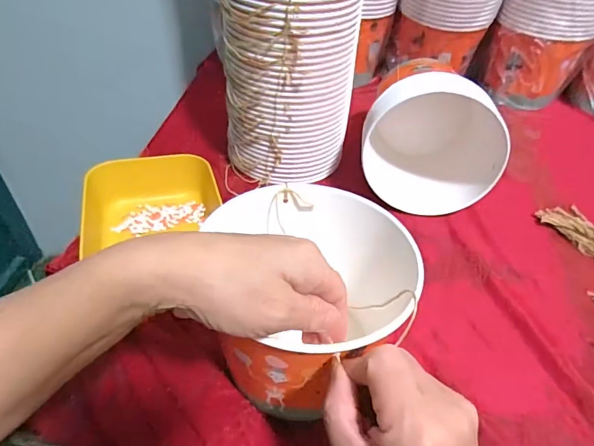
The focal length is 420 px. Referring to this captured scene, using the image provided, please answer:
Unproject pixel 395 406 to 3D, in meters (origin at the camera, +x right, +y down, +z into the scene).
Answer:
(0.050, 0.093, 0.213)

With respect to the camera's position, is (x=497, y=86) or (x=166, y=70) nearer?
(x=497, y=86)

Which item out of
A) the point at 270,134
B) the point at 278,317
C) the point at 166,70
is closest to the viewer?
the point at 278,317

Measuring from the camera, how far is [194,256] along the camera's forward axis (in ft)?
0.684

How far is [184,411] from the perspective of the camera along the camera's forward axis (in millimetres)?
348

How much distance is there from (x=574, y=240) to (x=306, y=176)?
35.1cm

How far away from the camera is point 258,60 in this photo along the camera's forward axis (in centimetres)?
47.1

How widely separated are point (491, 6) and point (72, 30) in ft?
2.715

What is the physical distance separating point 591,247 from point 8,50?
3.381 feet

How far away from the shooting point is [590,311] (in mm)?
457

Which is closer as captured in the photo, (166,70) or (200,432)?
(200,432)

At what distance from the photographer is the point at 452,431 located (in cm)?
21.0

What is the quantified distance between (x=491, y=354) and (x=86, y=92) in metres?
0.935

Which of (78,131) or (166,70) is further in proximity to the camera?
(166,70)

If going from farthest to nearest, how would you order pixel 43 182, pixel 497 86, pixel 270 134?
pixel 43 182, pixel 497 86, pixel 270 134

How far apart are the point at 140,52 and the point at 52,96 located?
0.735ft

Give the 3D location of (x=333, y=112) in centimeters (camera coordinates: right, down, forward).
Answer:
(4.9, -14.8, 56.6)

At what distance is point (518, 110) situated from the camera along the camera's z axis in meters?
0.780

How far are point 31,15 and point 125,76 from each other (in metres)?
0.208

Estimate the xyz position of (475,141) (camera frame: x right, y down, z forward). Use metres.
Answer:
(0.248, -0.113, 0.584)

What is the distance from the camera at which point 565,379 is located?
0.397m

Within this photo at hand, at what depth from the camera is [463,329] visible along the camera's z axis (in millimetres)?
427

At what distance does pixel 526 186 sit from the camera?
61.6 centimetres
